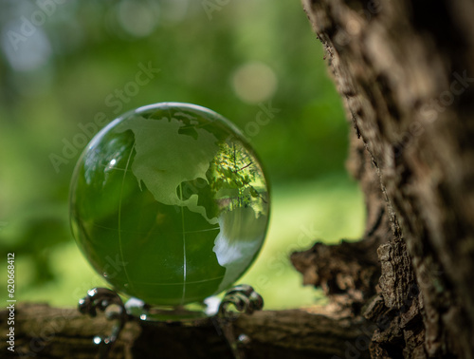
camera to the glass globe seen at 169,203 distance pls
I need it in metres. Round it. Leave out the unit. 0.28
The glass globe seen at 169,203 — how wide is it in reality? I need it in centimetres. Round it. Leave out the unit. 8
